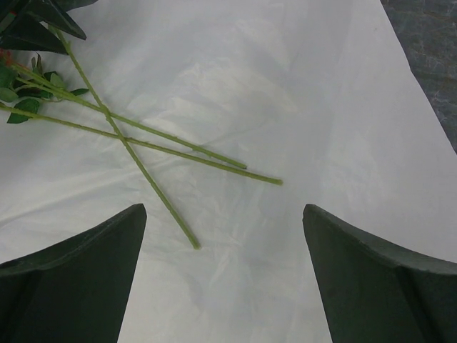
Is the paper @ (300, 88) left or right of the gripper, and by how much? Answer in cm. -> 9.1 centimeters right
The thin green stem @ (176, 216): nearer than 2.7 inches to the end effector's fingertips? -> no
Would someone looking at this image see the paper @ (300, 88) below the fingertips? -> no
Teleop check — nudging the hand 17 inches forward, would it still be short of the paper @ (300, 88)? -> no
